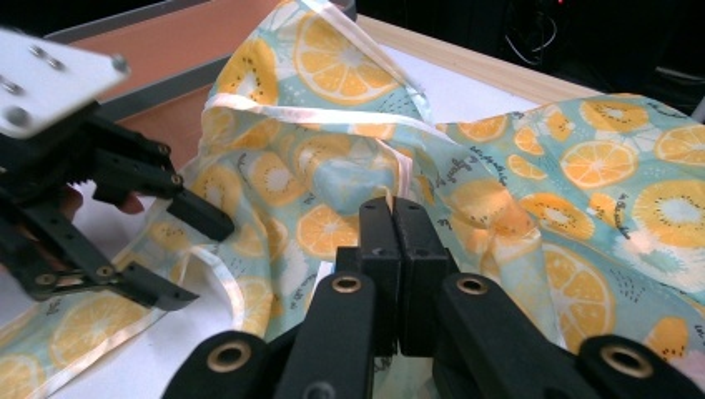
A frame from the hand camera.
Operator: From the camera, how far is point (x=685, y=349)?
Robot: Roughly 17.5 cm.
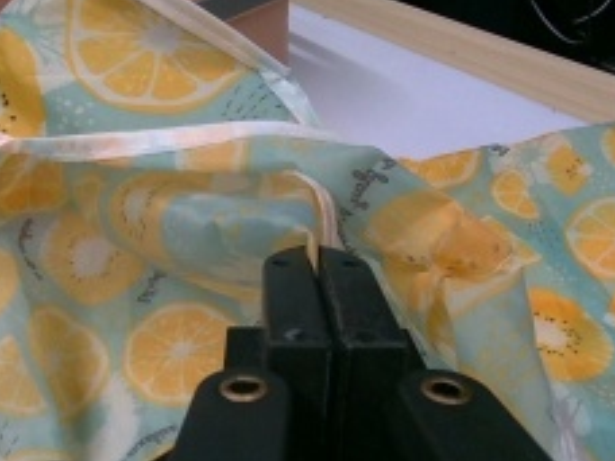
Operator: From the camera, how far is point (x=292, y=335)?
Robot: Roughly 8.2 cm.
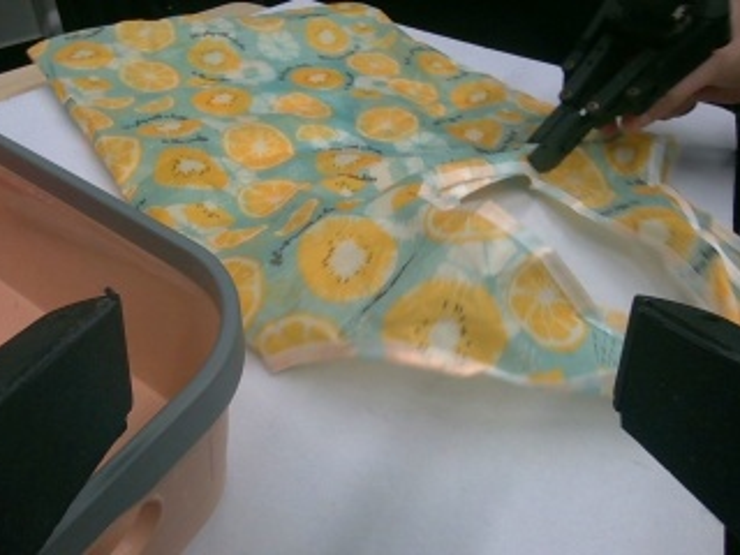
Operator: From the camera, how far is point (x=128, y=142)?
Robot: Roughly 32.0 cm.
